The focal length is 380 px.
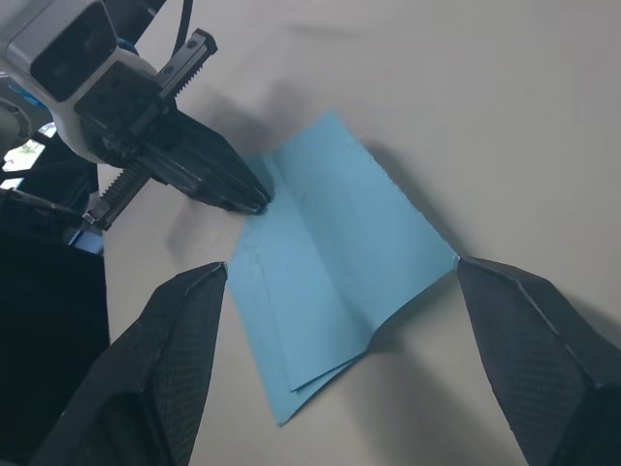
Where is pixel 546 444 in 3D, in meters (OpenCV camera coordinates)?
(0.041, 0.037, 0.065)

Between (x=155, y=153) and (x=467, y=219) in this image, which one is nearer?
(x=467, y=219)

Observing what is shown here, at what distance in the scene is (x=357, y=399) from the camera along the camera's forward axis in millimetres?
122

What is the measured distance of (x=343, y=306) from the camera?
13.6 centimetres

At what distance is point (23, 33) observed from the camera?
0.464 feet

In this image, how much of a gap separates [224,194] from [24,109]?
202 mm

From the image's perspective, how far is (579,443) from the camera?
60 millimetres

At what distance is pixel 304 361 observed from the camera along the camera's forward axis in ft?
0.447

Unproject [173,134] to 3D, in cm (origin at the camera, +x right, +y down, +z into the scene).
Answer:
(-6.9, -4.8, 19.1)

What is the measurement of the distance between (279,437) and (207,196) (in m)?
0.107

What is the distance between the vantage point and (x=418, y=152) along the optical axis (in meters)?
0.150

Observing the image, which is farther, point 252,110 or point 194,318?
point 252,110

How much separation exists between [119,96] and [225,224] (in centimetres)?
8.1

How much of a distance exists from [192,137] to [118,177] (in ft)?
0.171

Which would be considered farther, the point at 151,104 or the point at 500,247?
the point at 151,104

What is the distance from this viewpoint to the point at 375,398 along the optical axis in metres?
0.119

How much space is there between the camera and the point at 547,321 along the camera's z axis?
0.211ft

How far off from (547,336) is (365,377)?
70 mm

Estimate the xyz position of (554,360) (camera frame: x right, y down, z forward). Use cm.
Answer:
(4.1, 2.2, 6.2)

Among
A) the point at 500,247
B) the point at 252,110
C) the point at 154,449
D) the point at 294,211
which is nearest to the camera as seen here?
the point at 154,449

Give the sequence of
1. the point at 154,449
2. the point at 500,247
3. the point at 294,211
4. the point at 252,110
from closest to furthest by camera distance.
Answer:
1. the point at 154,449
2. the point at 500,247
3. the point at 294,211
4. the point at 252,110

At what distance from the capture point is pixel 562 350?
61 millimetres

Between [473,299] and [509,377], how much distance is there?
0.021 m
